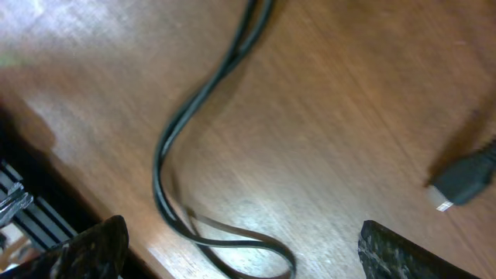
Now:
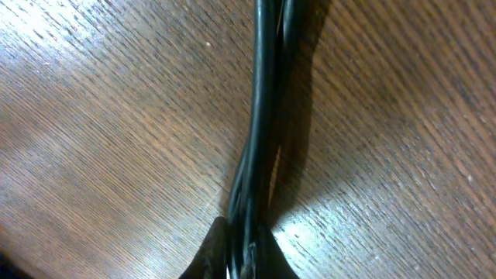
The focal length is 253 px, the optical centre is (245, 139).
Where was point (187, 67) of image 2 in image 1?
[171, 36]
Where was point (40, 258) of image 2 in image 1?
[72, 157]
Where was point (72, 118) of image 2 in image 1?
[113, 60]
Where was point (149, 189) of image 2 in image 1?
[146, 101]
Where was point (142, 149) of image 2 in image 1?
[145, 77]
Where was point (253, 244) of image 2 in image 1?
on the gripper
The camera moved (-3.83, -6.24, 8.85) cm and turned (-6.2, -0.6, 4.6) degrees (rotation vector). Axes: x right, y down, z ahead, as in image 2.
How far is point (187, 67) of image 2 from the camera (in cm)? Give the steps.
Same point in image 1: (171, 36)
Lens distortion: small
With the camera's turn undone = (171, 36) rotated by (6.2, 0.6, -4.6) degrees = (161, 10)
Parallax in y = 10 - 67 = -57 px
Pixels from centre = 10 - 139 = -129 px
Depth = (focal length * move down - pixels from centre * move ahead) / parallax = (253 * (-6.24) - (-129) * 8.85) / (-57) = (-1578.72 - (-1141.65)) / (-57) = -437.07 / (-57) = 7.7 cm
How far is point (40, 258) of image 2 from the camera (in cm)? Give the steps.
Same point in image 1: (72, 157)
Lens distortion: small
With the camera's turn undone = (72, 157) rotated by (6.2, 0.6, -4.6) degrees = (78, 143)
Parallax in y = 143 - 258 = -115 px
Pixels from centre = 143 - 139 = 4 px
Depth = (focal length * move down - pixels from centre * move ahead) / parallax = (253 * (-6.24) - 4 * 8.85) / (-115) = (-1578.72 - 35.4) / (-115) = -1614.12 / (-115) = 14.0 cm
